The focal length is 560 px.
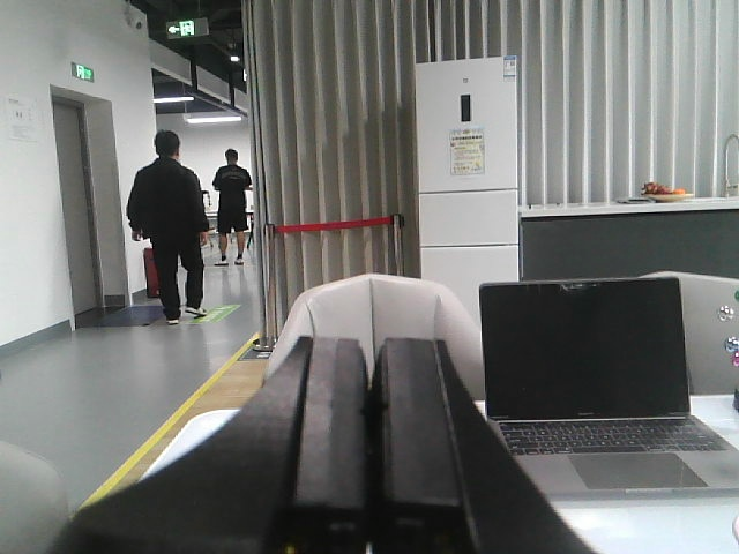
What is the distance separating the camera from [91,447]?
2575mm

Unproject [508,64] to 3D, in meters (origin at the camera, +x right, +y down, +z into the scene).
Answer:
(0.782, -1.059, 3.219)

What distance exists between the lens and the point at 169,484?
7.2 centimetres

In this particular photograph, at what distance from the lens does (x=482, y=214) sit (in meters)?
3.349

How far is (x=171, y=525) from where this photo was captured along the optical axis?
0.066m

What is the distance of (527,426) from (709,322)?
54.3 centimetres

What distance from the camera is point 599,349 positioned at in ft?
2.810

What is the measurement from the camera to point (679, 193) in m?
3.418

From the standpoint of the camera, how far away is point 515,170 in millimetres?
3293

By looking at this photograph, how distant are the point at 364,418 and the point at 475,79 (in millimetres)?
3371

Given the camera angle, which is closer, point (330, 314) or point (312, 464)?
point (312, 464)

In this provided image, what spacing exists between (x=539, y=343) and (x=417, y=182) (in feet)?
8.437

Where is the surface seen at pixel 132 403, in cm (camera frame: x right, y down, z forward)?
(-128.8, 82.4, 308.8)

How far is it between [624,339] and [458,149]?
256.9 cm

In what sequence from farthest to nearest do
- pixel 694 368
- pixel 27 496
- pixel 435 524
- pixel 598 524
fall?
pixel 694 368, pixel 27 496, pixel 598 524, pixel 435 524

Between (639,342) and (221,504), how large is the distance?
89.7 cm

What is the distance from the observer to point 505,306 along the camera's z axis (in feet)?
2.838

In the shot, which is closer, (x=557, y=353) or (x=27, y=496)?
(x=27, y=496)

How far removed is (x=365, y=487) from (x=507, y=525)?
0.060 feet

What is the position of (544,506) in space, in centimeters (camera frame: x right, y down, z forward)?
(2.2, 3.2, 7.2)

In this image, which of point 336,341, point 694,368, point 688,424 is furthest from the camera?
point 694,368

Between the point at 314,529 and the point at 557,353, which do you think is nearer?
the point at 314,529

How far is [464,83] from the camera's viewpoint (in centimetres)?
325.9
